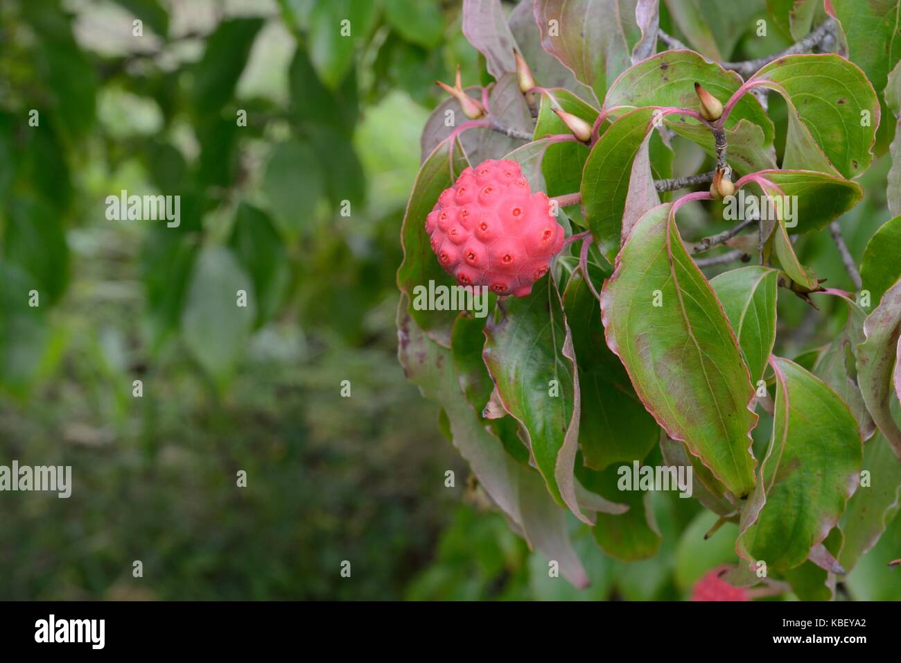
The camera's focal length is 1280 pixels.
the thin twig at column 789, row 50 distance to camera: 26.3 cm
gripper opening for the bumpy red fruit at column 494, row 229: 2.1 cm
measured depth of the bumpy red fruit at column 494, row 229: 21.2 cm
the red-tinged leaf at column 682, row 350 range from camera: 21.3 cm
